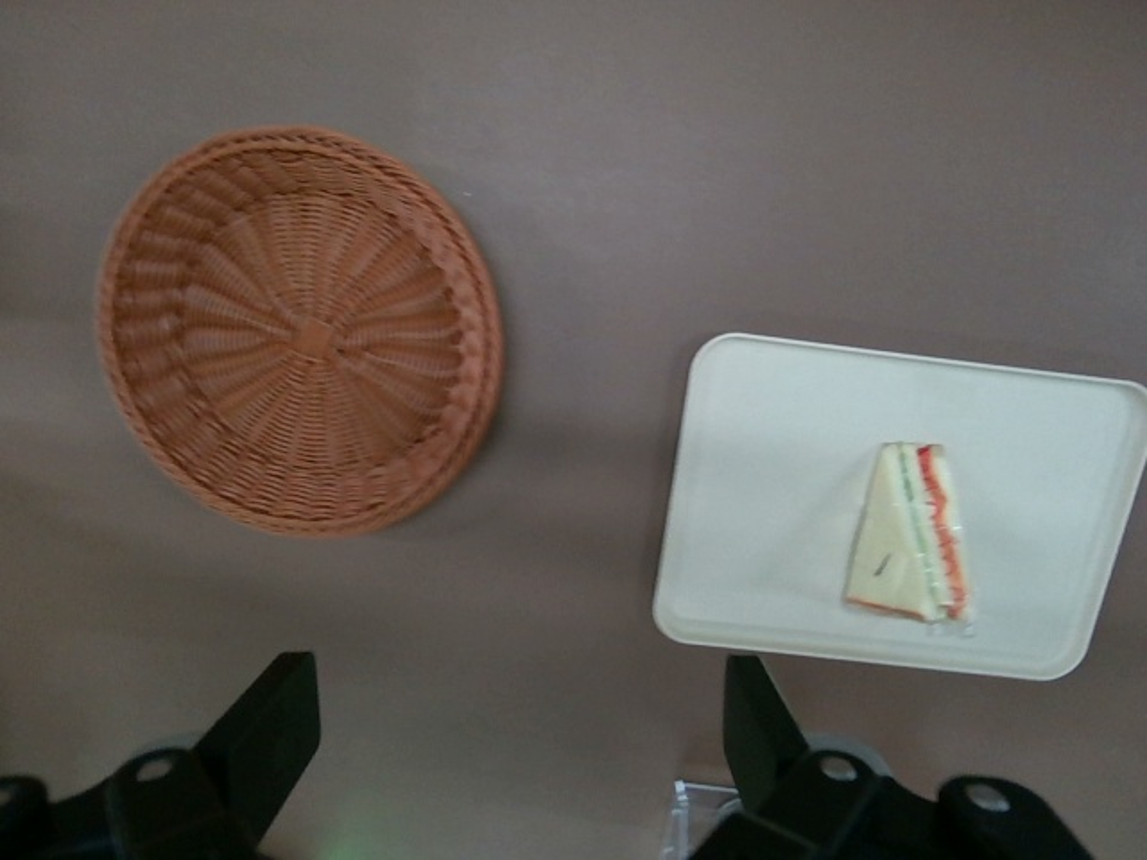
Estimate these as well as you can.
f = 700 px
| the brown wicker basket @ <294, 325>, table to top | 6 cm |
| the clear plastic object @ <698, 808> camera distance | 64 cm |
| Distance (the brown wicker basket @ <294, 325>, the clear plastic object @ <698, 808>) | 55 cm |
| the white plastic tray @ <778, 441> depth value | 57 cm |
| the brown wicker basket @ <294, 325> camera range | 53 cm |
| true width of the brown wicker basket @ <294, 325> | 29 cm |
